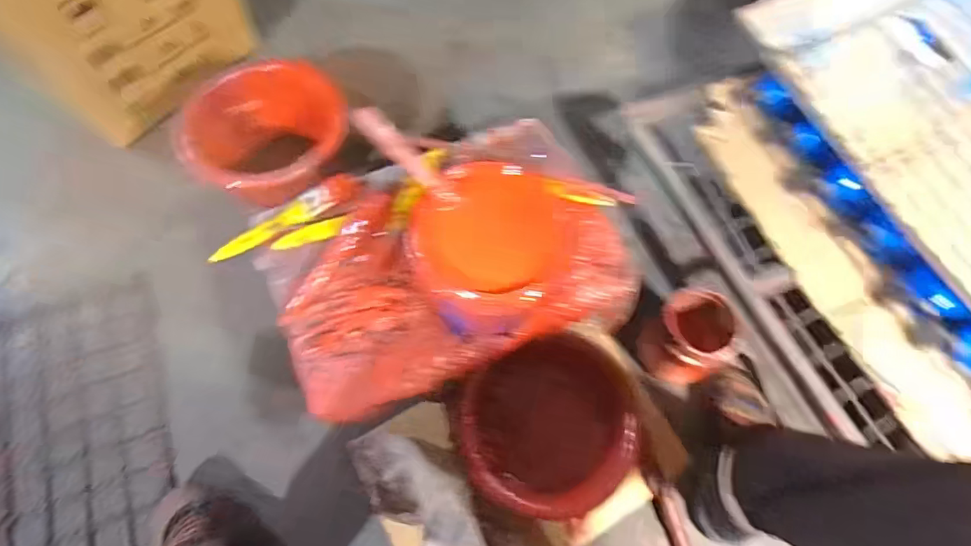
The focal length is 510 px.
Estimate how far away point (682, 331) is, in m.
0.632
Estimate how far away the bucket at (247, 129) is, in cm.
71.1
